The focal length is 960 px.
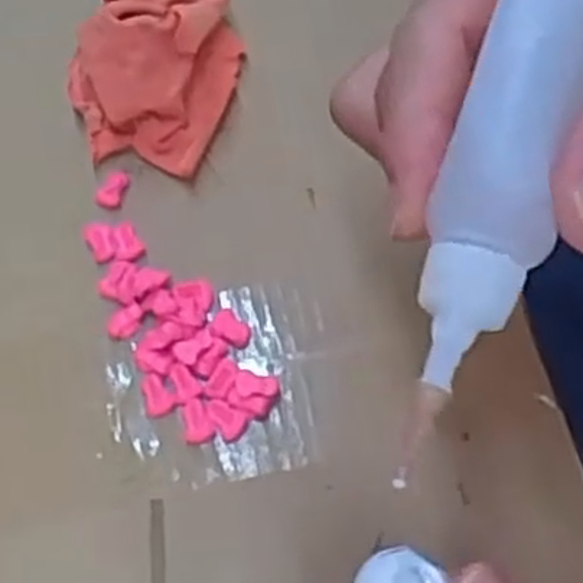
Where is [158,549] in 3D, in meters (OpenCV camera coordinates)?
(-0.036, 0.068, 0.256)

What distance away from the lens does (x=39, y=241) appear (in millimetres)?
292

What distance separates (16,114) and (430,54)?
0.548 feet

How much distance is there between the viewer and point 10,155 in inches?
11.96

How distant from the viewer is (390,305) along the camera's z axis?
28.1cm

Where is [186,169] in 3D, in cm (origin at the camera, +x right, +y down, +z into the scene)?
(-3.3, -3.8, 29.5)

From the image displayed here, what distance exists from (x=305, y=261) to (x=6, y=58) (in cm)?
12.7

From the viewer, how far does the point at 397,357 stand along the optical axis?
10.85 inches

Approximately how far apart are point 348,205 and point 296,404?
0.064 metres

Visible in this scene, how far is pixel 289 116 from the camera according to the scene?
0.309 metres

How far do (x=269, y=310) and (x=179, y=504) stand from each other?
0.199 feet

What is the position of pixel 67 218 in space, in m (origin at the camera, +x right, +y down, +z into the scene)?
(-0.071, -0.023, 0.293)

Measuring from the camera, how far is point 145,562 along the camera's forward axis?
25.5 centimetres

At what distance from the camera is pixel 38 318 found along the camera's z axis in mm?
282

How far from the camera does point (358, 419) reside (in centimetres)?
26.9

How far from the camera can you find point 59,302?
28.3 centimetres
